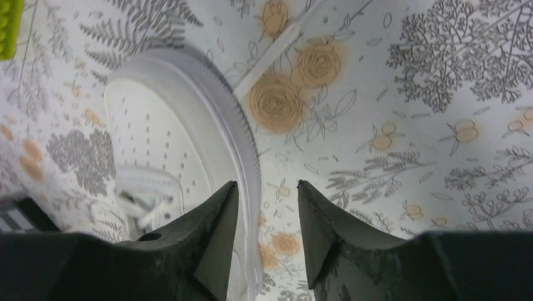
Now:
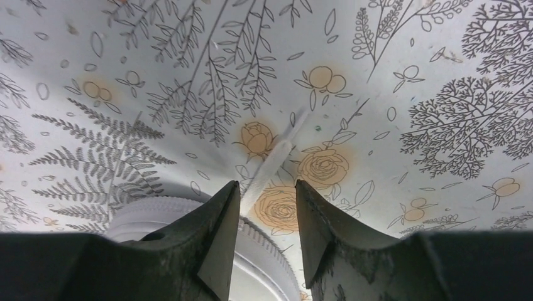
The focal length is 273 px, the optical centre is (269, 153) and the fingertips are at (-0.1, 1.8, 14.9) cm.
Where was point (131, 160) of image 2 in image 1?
[168, 13]
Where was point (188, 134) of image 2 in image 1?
out of view
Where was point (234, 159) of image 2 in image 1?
[250, 35]
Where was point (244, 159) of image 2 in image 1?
[258, 37]
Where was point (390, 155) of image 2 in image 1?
[377, 65]
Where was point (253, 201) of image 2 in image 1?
[250, 85]
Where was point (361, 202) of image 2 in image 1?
[340, 113]
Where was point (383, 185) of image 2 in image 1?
[363, 98]
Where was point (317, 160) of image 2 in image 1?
[316, 54]
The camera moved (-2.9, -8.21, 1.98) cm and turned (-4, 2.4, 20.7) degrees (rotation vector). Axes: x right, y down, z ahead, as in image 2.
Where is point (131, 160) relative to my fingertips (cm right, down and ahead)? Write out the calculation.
Same point in image 1: (168, 13)
Lens distortion: small
Corrected for the turn = (168, 13) rotated by (4, -2.4, -20.7) degrees = (102, 35)
Parallax in y = 35 − 160 = -125 px
Pixels from centre = 35 − 153 = -118 px
Depth = (focal length × move down − pixels from centre × move ahead) / parallax = (273 × (-8.21) − (-118) × 1.98) / (-125) = (-2241.33 − (-233.64)) / (-125) = -2007.69 / (-125) = 16.1 cm
Right of the camera = (x − centre x) × depth / focal length = (131 − 269) × 16.1 / 273 = -8.1 cm
Down from the camera = (y − centre y) × depth / focal length = (160 − 153) × 16.1 / 273 = 0.4 cm
From the fingertips = (right, down, depth) − fingertips = (-8.1, 0.4, 16.1) − (-0.1, 1.8, 14.9) = (-8.0, -1.4, 1.2) cm
Between the fingers? no
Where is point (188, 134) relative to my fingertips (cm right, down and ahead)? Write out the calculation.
Same point in image 1: out of view, so can't triangulate
Estimated depth ≈ 14.3 cm
Right of the camera = (x − centre x) × depth / focal length = (188 − 269) × 14.3 / 273 = -4.2 cm
Down from the camera = (y − centre y) × depth / focal length = (134 − 153) × 14.3 / 273 = -1.0 cm
From the fingertips = (right, down, depth) − fingertips = (-4.2, -1.0, 14.3) − (-0.1, 1.8, 14.9) = (-4.1, -2.8, -0.6) cm
Between the fingers? no
